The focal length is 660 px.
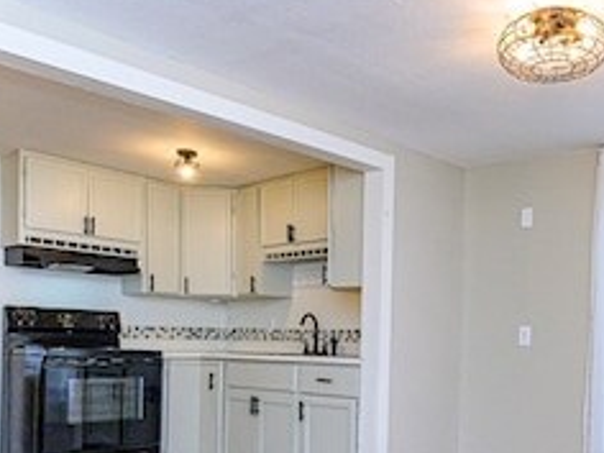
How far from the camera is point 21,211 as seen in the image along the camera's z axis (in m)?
4.91

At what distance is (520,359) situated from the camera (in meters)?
4.11

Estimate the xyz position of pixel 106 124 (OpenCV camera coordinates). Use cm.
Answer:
(-103, -52, 423)

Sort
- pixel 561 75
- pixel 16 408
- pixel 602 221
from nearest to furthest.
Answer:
pixel 561 75
pixel 602 221
pixel 16 408

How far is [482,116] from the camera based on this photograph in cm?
355

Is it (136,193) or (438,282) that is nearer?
(438,282)

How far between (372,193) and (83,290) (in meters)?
2.54

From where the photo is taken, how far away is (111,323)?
17.8 feet

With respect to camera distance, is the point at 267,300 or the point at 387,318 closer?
the point at 387,318

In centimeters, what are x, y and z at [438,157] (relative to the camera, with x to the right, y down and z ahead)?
(92, -44, 441)

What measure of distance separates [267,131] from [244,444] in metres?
2.36

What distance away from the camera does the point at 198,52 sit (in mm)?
3097

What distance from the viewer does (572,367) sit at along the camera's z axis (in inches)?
151

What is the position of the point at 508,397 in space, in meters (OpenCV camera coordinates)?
(1.36, 1.13, 4.13)

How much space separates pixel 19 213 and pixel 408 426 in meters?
2.89

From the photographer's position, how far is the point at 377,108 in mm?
3578

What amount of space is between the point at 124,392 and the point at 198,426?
65 cm

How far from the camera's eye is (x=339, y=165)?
13.9 feet

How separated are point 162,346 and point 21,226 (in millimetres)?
1453

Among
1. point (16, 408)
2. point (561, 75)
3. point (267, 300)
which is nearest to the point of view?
point (561, 75)

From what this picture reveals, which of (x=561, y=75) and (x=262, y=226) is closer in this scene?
(x=561, y=75)

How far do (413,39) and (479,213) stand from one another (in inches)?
79.6

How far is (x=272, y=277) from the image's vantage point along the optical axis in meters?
5.31
